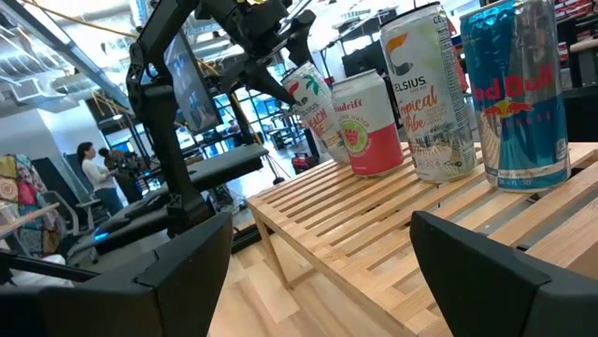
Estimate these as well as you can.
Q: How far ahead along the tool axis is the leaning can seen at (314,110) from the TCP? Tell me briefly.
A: 355 millimeters in the pointing direction.
